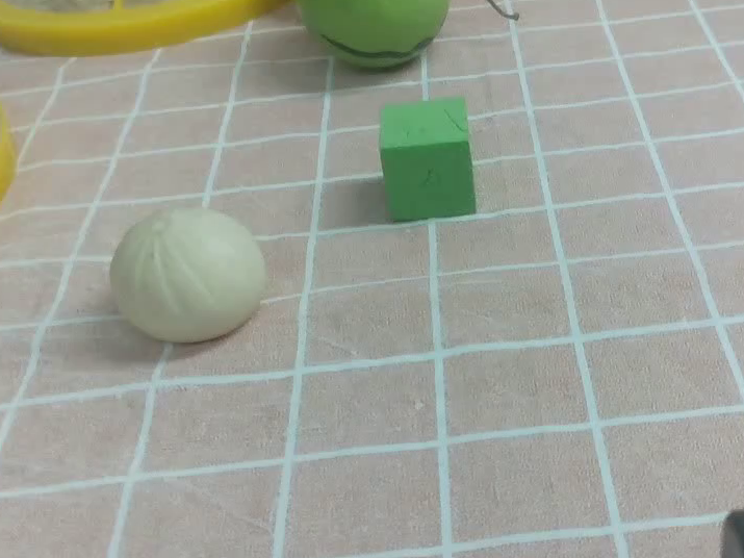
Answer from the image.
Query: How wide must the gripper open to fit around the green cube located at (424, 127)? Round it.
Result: about 4 cm
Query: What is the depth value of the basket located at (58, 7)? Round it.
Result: about 55 cm
